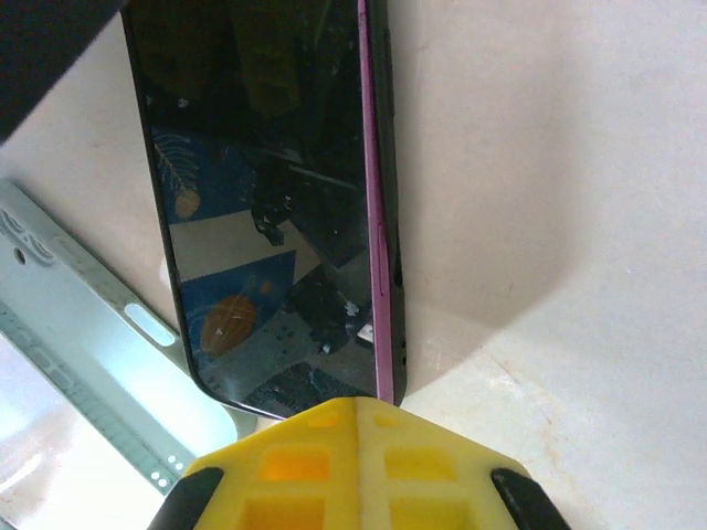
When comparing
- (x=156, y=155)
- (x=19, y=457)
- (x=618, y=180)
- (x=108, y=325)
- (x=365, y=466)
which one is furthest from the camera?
(x=19, y=457)

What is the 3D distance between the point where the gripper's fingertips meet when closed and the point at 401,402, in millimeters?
38

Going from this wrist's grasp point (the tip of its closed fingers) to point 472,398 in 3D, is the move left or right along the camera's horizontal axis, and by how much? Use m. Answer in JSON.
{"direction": "right", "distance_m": 0.032}

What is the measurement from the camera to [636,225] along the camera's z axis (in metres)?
0.090

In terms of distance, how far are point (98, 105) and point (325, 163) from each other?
9.7 cm

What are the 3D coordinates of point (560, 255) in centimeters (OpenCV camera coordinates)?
(4.8, -0.2, 9.8)

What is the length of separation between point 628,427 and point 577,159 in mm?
66

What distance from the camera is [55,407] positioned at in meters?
0.221

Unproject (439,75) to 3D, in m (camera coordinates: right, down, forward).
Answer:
(0.020, -0.043, 0.098)

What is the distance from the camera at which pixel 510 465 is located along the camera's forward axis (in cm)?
6.6

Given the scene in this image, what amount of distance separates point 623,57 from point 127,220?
0.503 ft

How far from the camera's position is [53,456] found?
0.240 meters

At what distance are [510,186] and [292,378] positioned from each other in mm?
75

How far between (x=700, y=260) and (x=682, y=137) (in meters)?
0.025

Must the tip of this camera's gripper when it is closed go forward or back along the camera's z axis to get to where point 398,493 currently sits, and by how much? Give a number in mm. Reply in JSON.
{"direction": "back", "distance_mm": 35}

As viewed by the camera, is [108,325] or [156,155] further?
[108,325]

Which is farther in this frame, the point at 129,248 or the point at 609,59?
the point at 129,248

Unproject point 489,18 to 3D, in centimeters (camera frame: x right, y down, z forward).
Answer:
(2.9, -5.2, 9.0)

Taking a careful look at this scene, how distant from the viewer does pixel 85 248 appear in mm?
170

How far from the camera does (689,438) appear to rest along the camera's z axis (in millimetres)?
98

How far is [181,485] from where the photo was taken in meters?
0.061

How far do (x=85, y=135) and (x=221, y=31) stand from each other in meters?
0.084

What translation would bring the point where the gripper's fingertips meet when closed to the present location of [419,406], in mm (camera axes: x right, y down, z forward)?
(19, 8, 33)

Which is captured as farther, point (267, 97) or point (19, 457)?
point (19, 457)

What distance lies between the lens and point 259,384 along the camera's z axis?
0.127 meters

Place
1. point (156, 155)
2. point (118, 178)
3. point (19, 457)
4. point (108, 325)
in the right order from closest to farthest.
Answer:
1. point (156, 155)
2. point (118, 178)
3. point (108, 325)
4. point (19, 457)

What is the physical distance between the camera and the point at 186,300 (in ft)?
0.421
